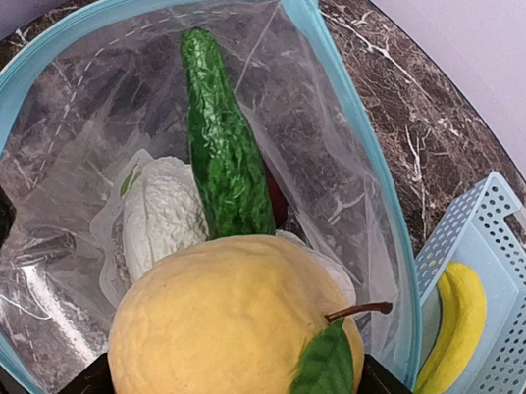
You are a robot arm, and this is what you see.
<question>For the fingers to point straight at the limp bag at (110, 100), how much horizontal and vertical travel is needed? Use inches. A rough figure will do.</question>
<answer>About 6 in left and 2 in up.</answer>
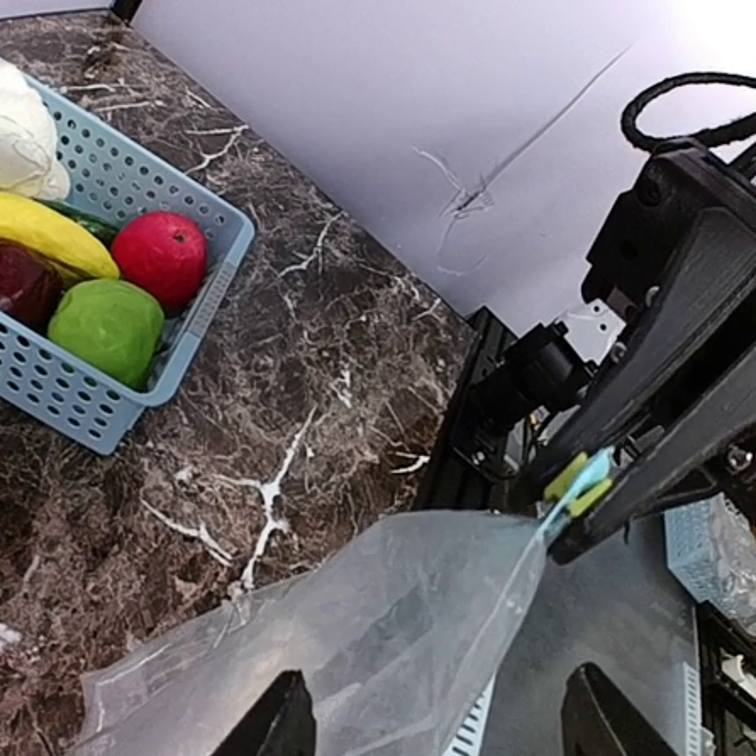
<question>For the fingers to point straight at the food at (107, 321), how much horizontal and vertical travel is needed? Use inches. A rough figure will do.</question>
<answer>About 7 in left and 0 in up.</answer>
